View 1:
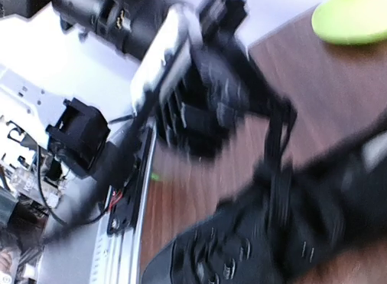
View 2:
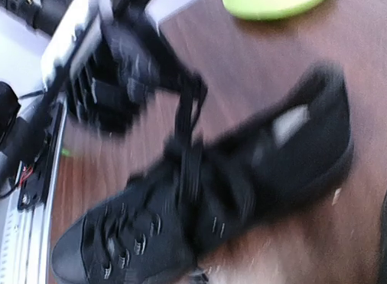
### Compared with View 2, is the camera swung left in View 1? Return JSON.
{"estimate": "yes"}

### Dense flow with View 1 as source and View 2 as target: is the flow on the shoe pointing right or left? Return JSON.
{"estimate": "left"}

